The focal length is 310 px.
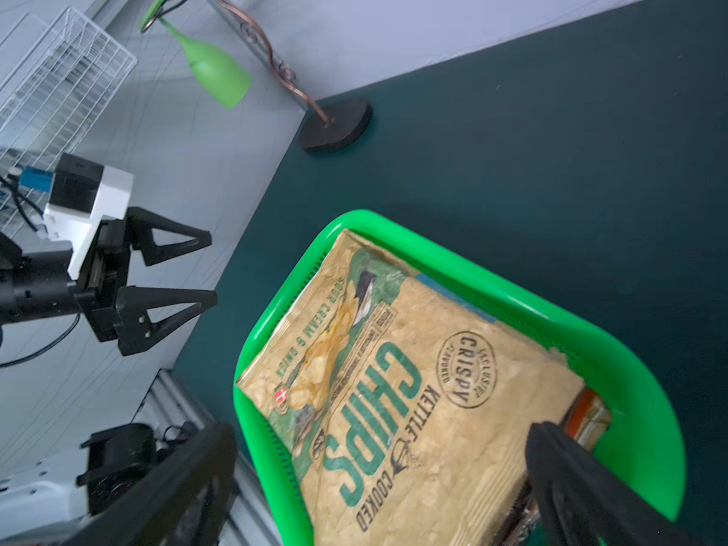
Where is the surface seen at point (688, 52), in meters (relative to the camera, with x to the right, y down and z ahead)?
(0.365, -0.232, 0.323)

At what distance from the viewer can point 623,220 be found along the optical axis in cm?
29.6

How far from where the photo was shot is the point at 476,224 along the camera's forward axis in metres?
0.392

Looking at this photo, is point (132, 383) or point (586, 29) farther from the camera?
point (132, 383)

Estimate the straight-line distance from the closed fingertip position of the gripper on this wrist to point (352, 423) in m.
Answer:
0.173

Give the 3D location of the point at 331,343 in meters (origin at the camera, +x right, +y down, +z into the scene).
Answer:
(-0.033, 0.070, 0.330)

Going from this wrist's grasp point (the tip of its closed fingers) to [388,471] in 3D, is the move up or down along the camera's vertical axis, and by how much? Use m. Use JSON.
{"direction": "down", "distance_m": 0.087}

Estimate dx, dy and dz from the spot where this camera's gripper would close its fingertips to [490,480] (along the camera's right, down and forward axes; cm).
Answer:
(7.0, 6.5, 8.3)

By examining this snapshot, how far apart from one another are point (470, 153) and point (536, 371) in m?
0.351

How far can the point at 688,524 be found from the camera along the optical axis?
201 mm

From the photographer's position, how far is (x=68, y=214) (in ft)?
0.854

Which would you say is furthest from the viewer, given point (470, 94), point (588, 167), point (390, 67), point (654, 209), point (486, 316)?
point (390, 67)

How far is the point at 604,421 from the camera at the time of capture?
205 mm

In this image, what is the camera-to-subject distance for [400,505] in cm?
21.2

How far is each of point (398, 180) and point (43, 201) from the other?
0.424m

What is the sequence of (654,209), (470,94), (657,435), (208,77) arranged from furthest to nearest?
(208,77)
(470,94)
(654,209)
(657,435)

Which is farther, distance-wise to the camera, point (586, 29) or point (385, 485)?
point (586, 29)

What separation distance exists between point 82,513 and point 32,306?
0.867 ft

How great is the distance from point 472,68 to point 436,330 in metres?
0.496

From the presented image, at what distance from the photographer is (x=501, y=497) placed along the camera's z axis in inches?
6.86

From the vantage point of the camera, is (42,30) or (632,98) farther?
(42,30)

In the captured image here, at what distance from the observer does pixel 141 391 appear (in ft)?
2.356

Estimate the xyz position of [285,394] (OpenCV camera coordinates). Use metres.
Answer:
(-0.084, 0.124, 0.342)

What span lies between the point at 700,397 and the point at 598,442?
3.32 inches

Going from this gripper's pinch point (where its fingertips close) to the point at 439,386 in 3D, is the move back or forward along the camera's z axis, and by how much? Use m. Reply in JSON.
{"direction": "forward", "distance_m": 0.123}

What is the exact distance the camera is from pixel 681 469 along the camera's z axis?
151 mm

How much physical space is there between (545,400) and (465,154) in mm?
366
